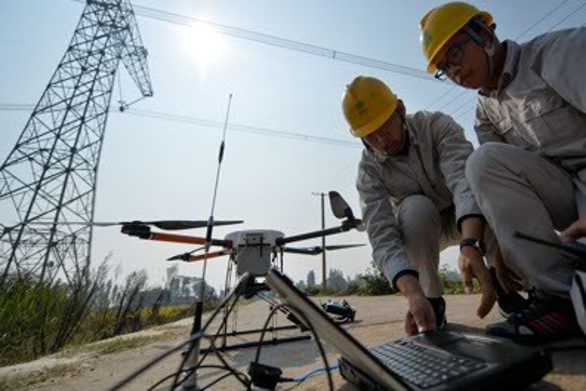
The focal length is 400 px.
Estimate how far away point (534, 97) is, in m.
1.24
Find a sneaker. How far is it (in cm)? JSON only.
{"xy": [539, 322], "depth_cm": 106.3}
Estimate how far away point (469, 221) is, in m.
1.35
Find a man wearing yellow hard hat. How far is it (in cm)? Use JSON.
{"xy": [416, 200], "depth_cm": 163.2}
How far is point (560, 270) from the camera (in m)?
1.12
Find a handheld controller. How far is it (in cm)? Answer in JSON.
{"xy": [574, 254], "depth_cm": 72.1}
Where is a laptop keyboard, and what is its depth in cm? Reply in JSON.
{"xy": [423, 363], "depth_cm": 83.3}
